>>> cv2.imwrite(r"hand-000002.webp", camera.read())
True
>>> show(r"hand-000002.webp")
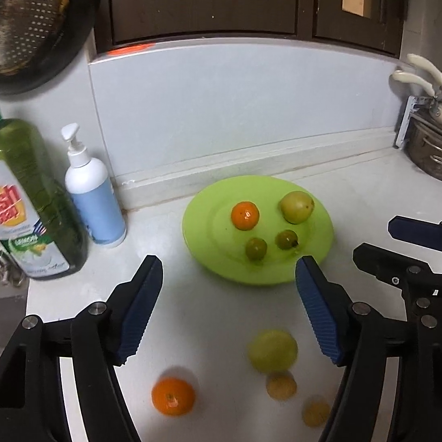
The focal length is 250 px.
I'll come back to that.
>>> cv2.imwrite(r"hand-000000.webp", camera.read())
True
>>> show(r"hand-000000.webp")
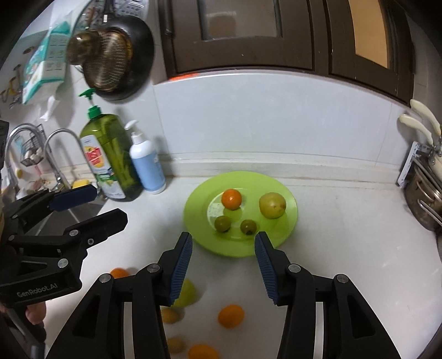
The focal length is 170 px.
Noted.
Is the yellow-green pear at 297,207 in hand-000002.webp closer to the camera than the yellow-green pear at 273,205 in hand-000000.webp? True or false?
False.

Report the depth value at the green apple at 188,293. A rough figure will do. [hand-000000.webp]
About 8 inches.

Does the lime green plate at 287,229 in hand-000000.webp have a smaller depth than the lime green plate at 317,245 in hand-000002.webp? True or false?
True.

